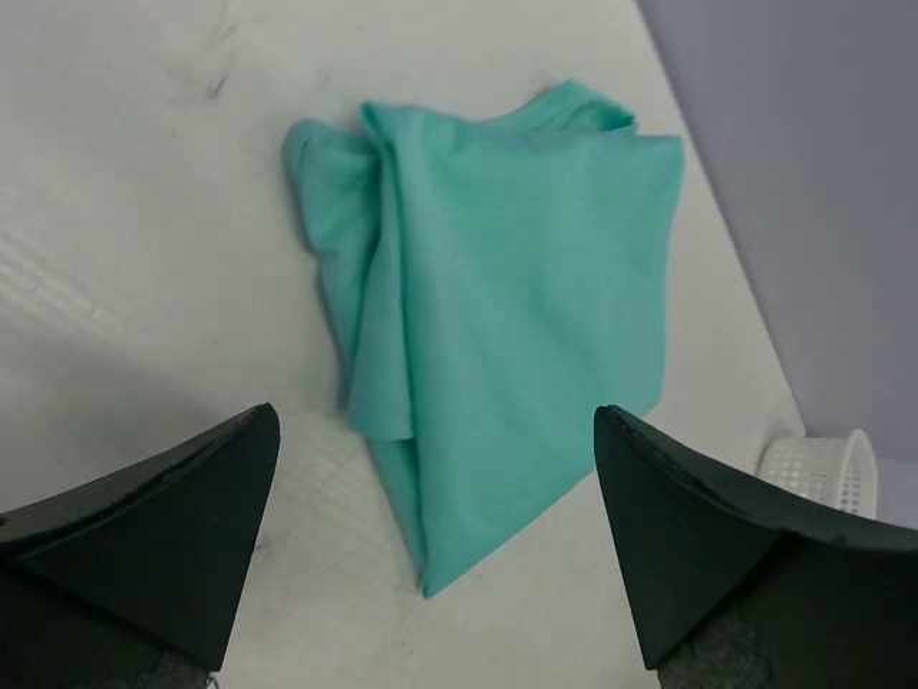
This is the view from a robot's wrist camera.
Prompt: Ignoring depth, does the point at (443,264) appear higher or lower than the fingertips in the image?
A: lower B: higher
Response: B

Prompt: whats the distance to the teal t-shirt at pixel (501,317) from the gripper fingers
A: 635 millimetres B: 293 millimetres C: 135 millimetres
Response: C

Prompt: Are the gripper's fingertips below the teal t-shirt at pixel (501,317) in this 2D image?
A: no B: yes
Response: B

